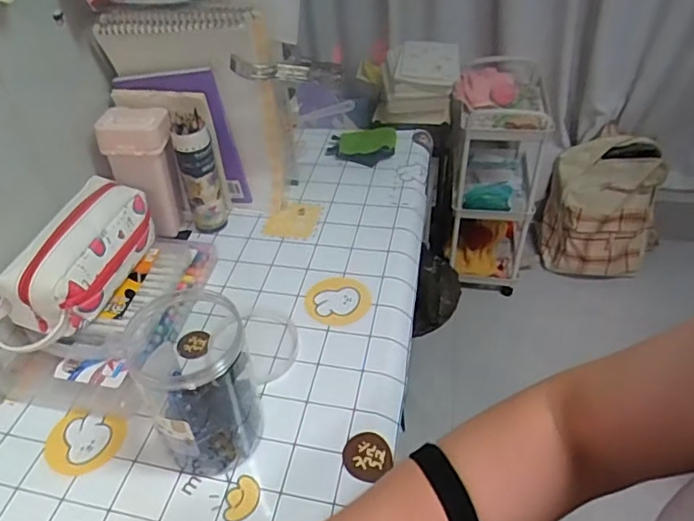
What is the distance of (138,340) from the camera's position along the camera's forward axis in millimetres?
599

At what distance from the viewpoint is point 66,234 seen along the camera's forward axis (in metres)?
0.554

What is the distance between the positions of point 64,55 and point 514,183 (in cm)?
137.9

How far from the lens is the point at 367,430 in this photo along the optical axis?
0.555m

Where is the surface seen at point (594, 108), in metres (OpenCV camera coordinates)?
(0.764, -0.469, 1.779)

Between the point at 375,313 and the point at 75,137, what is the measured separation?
42.7 centimetres

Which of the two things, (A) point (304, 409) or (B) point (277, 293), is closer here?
(A) point (304, 409)

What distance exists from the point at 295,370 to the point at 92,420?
0.716ft

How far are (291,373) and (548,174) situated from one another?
1.526 meters

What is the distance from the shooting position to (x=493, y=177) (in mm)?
1794

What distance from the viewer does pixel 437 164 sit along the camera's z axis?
1.869m

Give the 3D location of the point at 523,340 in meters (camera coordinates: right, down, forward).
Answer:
(0.542, 0.245, 1.754)

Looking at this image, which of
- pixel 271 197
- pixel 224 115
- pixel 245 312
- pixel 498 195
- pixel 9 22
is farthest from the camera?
pixel 498 195

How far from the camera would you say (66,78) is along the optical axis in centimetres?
63.3

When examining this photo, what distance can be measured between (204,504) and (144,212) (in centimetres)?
34.1

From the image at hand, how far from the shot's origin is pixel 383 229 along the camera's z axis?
80.0 cm

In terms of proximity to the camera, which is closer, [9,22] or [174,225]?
[9,22]

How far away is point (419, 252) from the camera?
77.8cm

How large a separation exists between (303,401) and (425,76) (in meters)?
1.098

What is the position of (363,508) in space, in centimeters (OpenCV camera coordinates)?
(1.2, 18.0, 40.3)

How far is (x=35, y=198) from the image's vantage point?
595mm

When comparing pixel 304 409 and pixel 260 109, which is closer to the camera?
pixel 304 409

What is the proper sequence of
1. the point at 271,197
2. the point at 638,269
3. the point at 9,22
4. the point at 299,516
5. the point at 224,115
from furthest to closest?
the point at 638,269 > the point at 271,197 > the point at 224,115 > the point at 9,22 > the point at 299,516
